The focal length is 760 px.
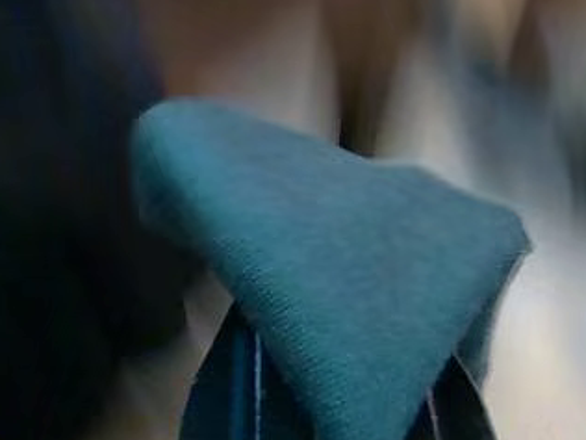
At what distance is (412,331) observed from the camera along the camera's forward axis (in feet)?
0.250

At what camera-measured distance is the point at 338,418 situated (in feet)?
0.224

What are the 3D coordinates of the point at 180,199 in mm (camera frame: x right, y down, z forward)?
(-14, -3, 91)

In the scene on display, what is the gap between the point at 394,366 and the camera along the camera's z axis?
0.239ft

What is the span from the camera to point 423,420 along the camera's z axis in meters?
0.072

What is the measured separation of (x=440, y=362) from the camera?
0.076 m

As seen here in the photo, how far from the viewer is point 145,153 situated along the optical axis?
105 mm

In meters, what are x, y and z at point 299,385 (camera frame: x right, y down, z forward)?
(0.001, 0.015, 0.072)

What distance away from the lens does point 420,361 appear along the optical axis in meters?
0.074

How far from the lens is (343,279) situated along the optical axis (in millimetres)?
79

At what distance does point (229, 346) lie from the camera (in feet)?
0.257
